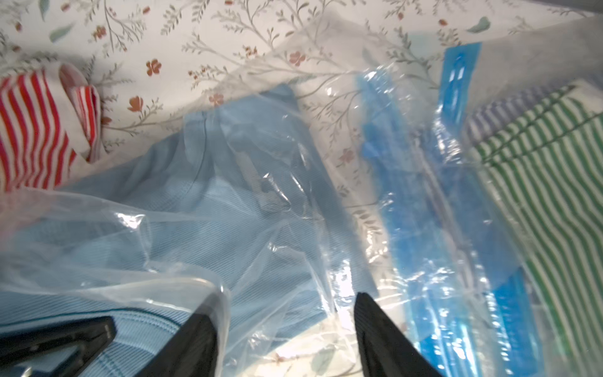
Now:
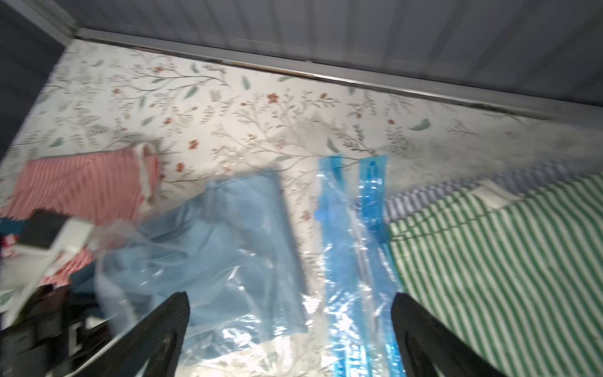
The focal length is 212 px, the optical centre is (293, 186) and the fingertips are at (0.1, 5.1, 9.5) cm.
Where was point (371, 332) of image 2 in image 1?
[467, 292]
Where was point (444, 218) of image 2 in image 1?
[538, 132]
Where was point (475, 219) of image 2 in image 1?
[575, 129]
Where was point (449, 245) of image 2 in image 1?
[550, 165]
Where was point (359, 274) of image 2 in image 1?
[438, 220]
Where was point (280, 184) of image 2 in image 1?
[305, 115]
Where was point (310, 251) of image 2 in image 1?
[360, 202]
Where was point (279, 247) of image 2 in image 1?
[324, 195]
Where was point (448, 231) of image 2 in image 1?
[545, 147]
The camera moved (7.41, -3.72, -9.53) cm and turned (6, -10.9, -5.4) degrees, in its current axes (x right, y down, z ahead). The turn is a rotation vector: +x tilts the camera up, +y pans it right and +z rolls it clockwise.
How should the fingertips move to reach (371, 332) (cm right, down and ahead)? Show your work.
In image 1: (467, 292)
Lens distortion: small
Corrected for the turn = (467, 292) rotated by (-6, 10.9, 5.4) degrees = (550, 372)
Disparity in x = 550 - 371 = 179 px
Pixels from centre = 550 - 293 = 257 px
Depth = (focal length · move right - pixels from centre · move ahead) / disparity = (212 · 7.41 - 257 · (-9.53)) / 179 = (1570.92 - (-2449.21)) / 179 = 4020.13 / 179 = 22.5 cm
Right of the camera ≈ 8.3 cm
Down from the camera ≈ 14.6 cm
Offset = (right, down, depth) - fingertips = (8.3, 14.6, 22.5) - (0.1, 5.1, 9.5) = (8.2, 9.5, 13.0) cm
Is that point where the fingertips would close? no
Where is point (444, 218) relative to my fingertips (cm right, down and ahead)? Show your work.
In image 1: (538, 132)
Lens distortion: small
Corrected for the turn = (538, 132) rotated by (-6, 10.9, 5.4) degrees = (658, 174)
Disparity in x = 658 - 444 = 214 px
Pixels from centre = 658 - 293 = 365 px
Depth = (focal length · move right - pixels from centre · move ahead) / disparity = (212 · 7.41 - 365 · (-9.53)) / 214 = (1570.92 - (-3478.45)) / 214 = 5049.37 / 214 = 23.6 cm
Right of the camera ≈ 17.0 cm
Down from the camera ≈ 3.4 cm
Offset = (right, down, depth) - fingertips = (17.0, 3.4, 23.6) - (0.1, 5.1, 9.5) = (16.9, -1.7, 14.1) cm
Is that point where the fingertips would close? no
